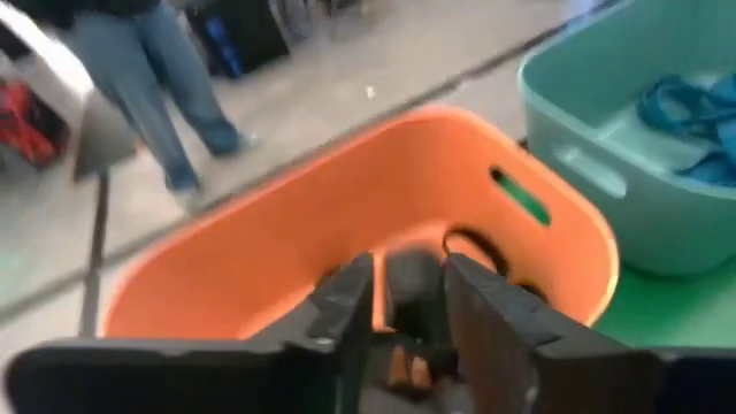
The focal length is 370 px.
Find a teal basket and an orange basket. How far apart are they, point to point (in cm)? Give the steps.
Teal basket: pixel (650, 39), depth ≈ 33.4 cm
Orange basket: pixel (399, 188), depth ≈ 31.5 cm
Gap in the image plane ≈ 26.6 cm
Depth gap = 33.4 − 31.5 = 1.9 cm
Straight-line distance = √(gap in the image plane² + depth gap²) = √(26.6² + 1.9²) = 26.7 cm
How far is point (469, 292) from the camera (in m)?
0.083
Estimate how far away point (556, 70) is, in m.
0.306
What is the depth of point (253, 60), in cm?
270.8
